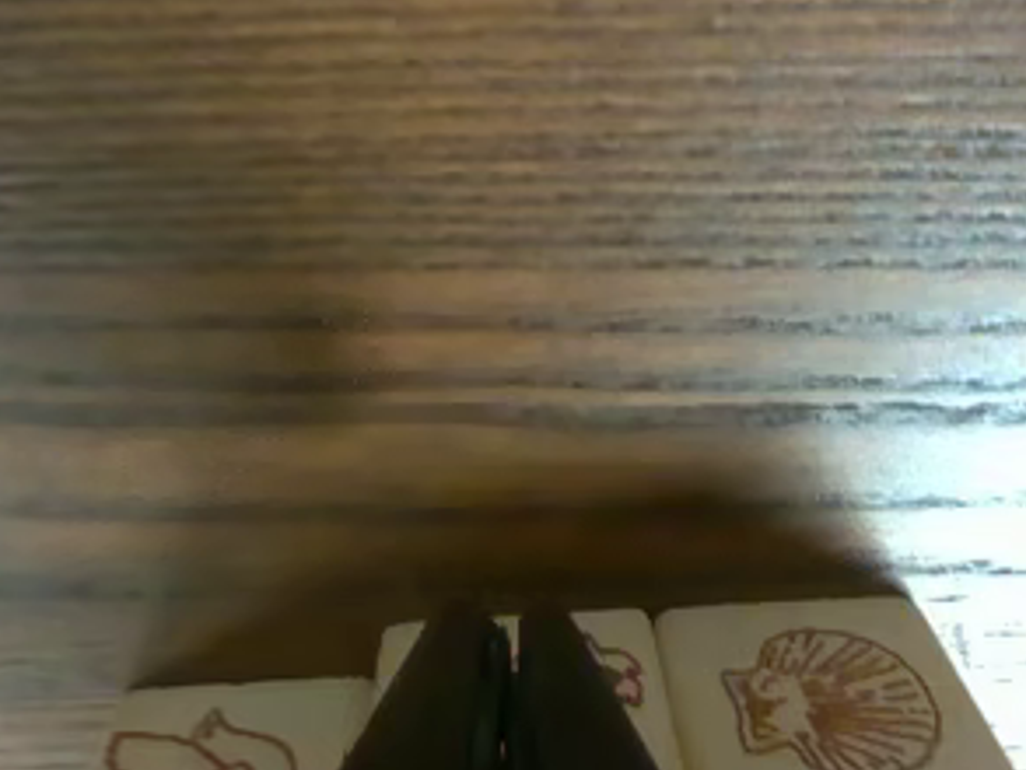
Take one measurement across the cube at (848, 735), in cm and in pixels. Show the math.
True size: about 3.0 cm
Opposite edges: (681, 735), (989, 735)
Size in pixels = 989 - 681 = 308 px
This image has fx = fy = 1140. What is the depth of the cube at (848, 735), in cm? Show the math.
Distance = focal length * true size / size in pixels = 1140 * 3.0 / 308 = 11.1 cm
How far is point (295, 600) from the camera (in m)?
0.125
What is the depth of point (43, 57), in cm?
10.5
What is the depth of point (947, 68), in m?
0.109
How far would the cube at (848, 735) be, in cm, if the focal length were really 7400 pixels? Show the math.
Distance = focal length * true size / size in pixels = 7400 * 3.0 / 308 = 72.1 cm
